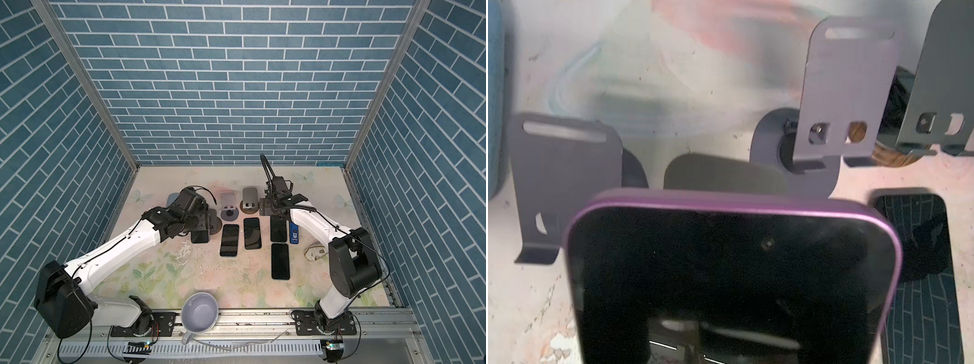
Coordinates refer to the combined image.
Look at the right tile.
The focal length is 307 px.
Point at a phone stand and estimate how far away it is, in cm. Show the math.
Location: (723, 174)
Edges: (665, 170), (784, 176)
Size in the image = √((784 - 665)² + (176 - 170)²) = 119 px
Physical size ≈ 10.2 cm
Distance = focal length × physical size / size in the image = 307 × 10.2 / 119 = 26.3 cm
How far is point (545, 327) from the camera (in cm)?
22.8
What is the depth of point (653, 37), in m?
0.270
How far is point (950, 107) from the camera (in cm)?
23.4
